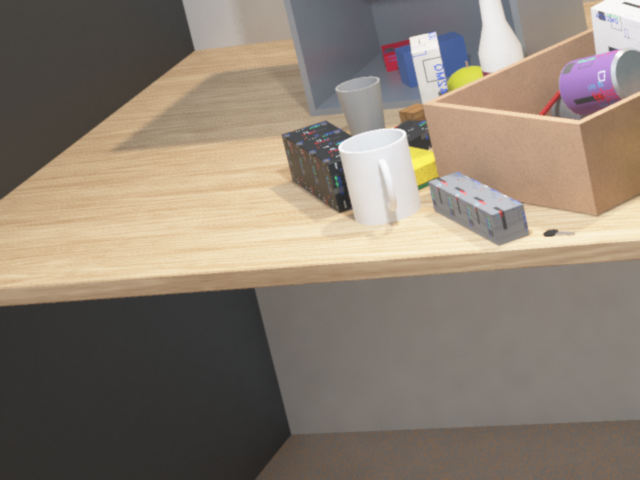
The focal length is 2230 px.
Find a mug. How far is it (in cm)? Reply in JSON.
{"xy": [380, 176], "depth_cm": 290.1}
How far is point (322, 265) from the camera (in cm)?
283.5
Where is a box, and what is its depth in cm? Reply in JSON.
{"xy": [479, 208], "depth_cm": 276.7}
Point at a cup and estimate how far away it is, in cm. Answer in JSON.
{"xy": [362, 104], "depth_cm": 319.4}
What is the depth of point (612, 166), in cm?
277.0
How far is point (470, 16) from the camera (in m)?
3.63
